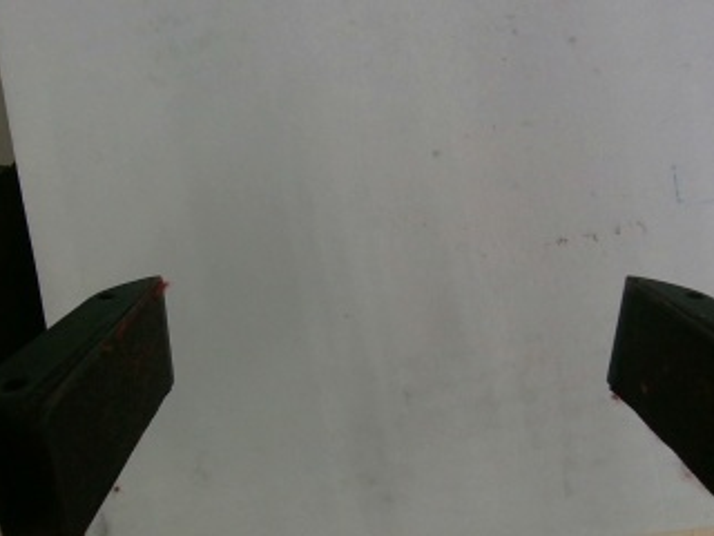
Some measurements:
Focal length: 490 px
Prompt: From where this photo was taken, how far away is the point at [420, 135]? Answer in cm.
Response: 21.7 cm

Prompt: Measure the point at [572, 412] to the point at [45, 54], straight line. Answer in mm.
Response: 298 mm

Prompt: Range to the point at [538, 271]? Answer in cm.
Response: 21.5 cm

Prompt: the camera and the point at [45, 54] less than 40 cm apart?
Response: yes

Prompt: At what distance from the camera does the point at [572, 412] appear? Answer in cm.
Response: 21.6 cm

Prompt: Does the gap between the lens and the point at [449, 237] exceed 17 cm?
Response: yes

